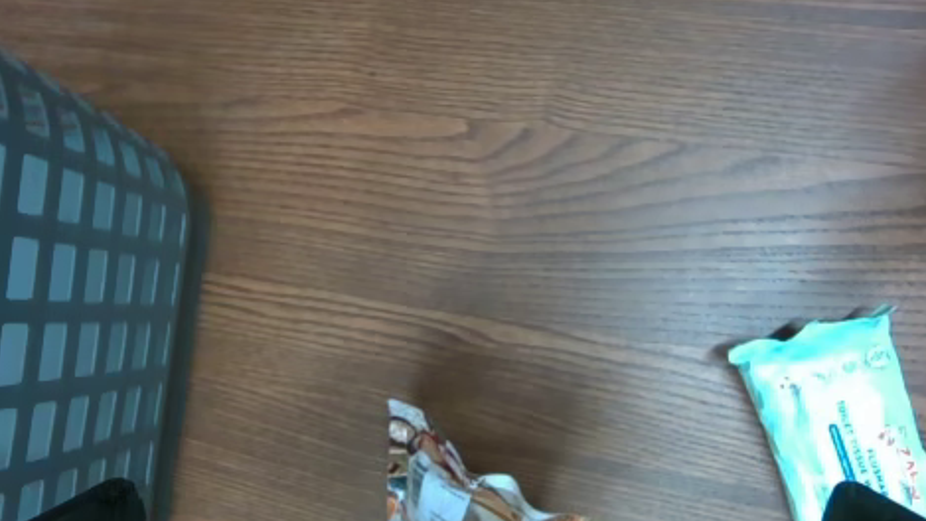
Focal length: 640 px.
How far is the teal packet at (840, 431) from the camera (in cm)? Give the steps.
Real size ≈ 7.1 cm
Opposite edges: (774, 456), (912, 406)
Apparent size = sqrt((912 - 774)^2 + (456 - 406)^2) = 147 px
Distance = focal length * real size / apparent size = 640 * 7.1 / 147 = 30.9 cm
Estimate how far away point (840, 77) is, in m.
0.36
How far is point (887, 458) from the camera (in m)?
0.32
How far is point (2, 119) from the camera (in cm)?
24.3
